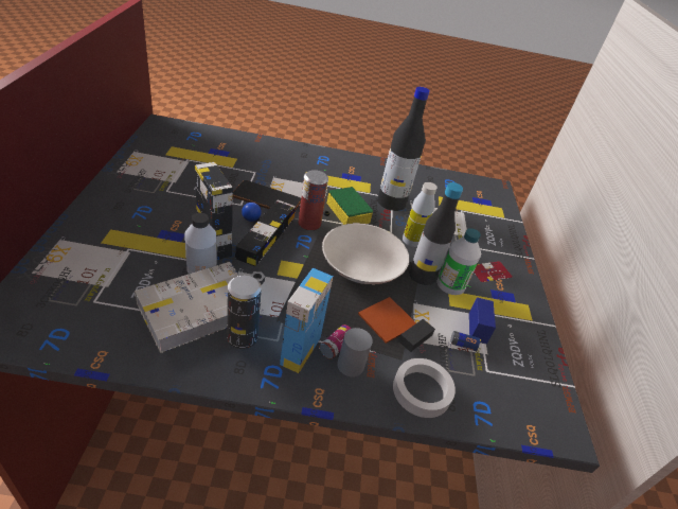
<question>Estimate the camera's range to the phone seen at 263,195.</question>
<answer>119.0 cm</answer>
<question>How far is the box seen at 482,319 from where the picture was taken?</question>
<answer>93.1 cm</answer>
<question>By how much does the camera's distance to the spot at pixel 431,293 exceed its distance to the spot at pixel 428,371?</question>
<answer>16.5 cm</answer>
